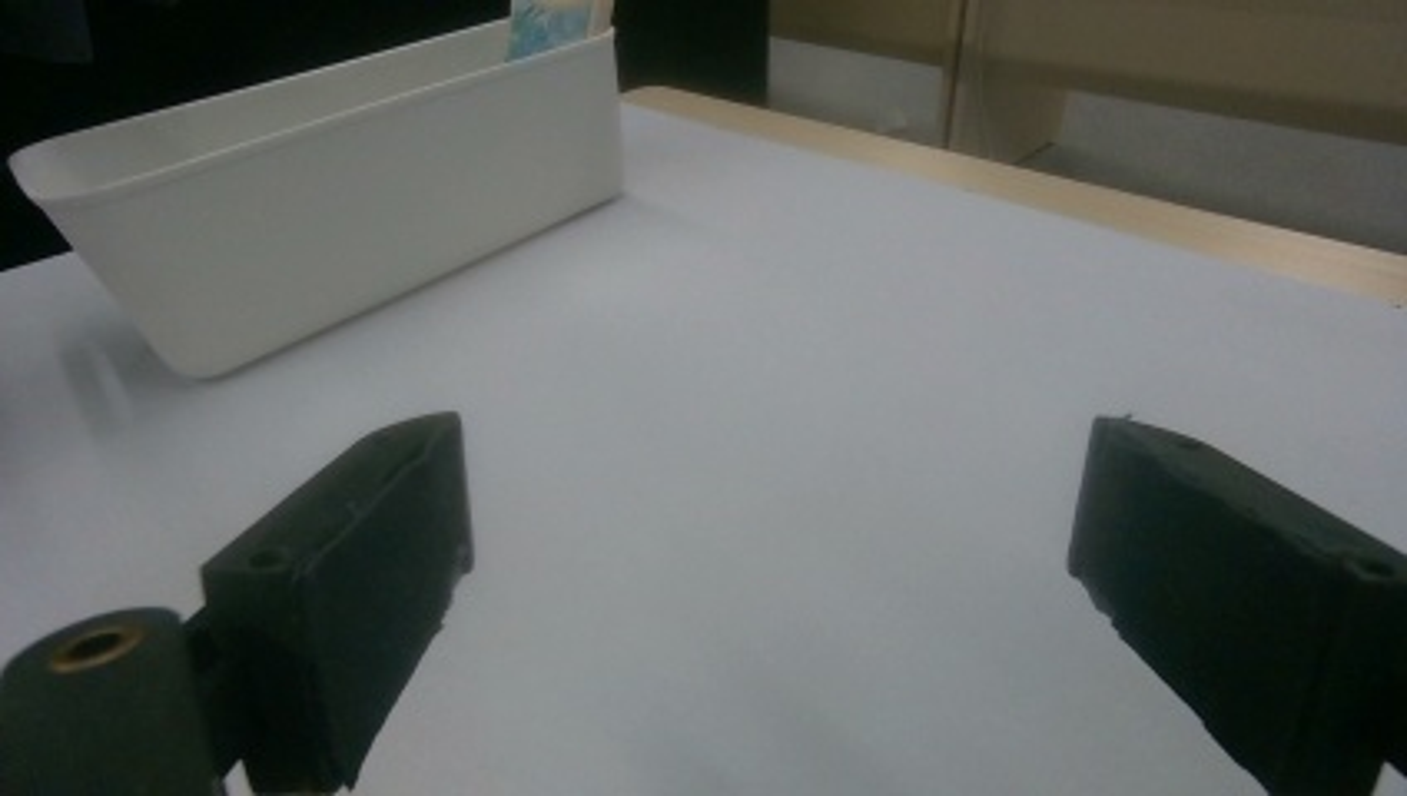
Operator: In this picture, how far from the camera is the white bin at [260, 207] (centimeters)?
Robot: 30.8 centimeters
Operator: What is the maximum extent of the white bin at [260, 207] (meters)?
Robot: 0.255 meters
